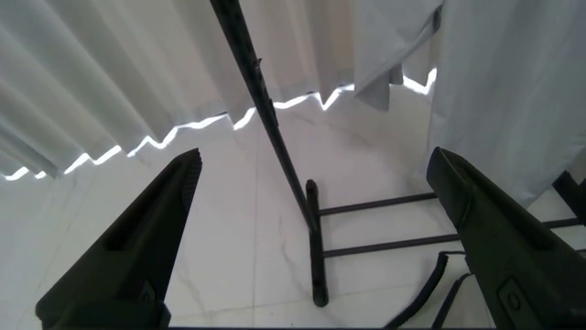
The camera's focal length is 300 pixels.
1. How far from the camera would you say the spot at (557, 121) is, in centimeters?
around 40.8 centimeters
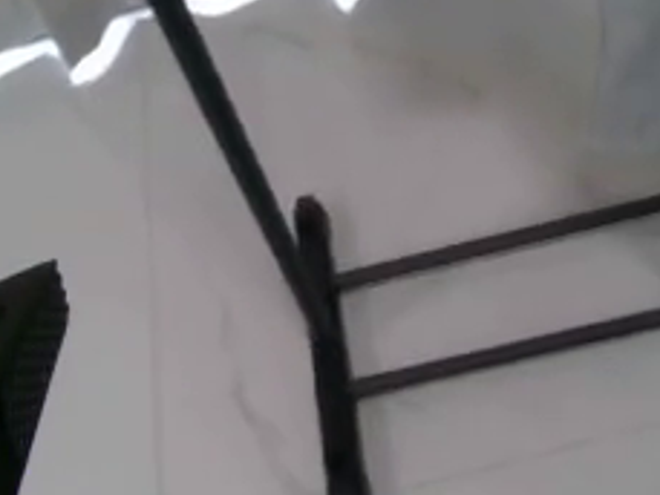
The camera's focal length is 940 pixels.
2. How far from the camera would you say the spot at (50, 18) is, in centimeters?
around 127.4 centimeters
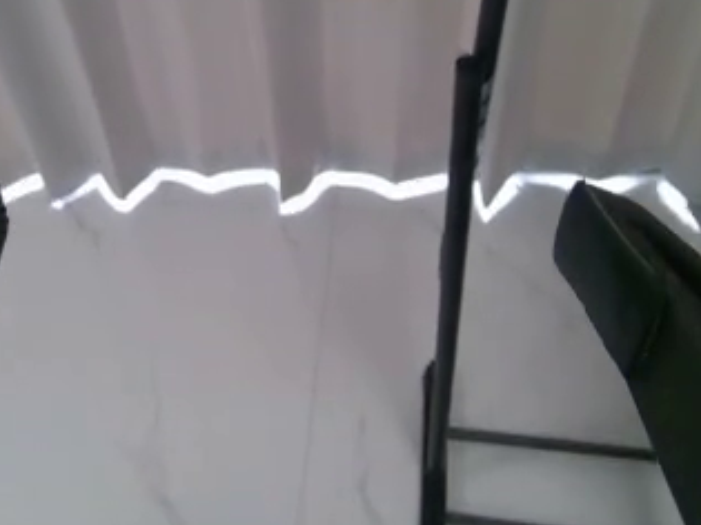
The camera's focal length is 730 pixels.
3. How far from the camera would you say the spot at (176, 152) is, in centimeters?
around 145.6 centimeters
